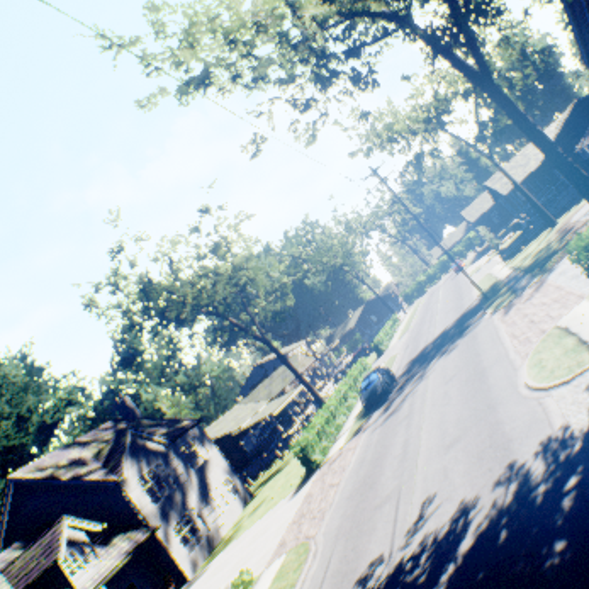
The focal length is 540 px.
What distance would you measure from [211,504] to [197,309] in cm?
1439

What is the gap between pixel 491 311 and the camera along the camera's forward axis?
99.6 feet

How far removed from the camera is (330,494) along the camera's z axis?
79.9 feet

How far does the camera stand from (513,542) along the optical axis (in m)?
9.94

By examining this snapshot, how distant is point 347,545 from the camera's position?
56.7 feet

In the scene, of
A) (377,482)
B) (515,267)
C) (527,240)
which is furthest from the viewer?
(527,240)

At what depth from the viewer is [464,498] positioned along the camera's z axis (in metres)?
13.1

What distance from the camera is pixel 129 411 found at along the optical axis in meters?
46.7

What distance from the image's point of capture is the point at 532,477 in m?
11.2

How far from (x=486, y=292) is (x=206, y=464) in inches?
928

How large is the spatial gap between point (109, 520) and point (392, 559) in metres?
26.3

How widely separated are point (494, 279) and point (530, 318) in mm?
20237

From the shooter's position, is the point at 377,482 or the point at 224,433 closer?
the point at 377,482

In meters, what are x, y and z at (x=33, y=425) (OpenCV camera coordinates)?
(-31.90, 15.37, 76.89)

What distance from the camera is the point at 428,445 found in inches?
745

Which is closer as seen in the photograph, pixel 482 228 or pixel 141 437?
pixel 141 437

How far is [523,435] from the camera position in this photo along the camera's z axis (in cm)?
1322

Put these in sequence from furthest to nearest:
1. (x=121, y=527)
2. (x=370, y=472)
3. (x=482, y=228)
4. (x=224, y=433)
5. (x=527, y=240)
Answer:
(x=482, y=228)
(x=224, y=433)
(x=527, y=240)
(x=121, y=527)
(x=370, y=472)

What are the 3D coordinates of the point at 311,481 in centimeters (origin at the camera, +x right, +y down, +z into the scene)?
(118, 949, 3063)

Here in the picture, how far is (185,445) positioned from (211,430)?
67.5ft

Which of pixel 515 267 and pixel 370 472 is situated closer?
pixel 370 472

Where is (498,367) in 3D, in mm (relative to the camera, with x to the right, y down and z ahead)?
(7622, 2612, 19925)

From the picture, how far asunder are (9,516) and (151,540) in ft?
30.1
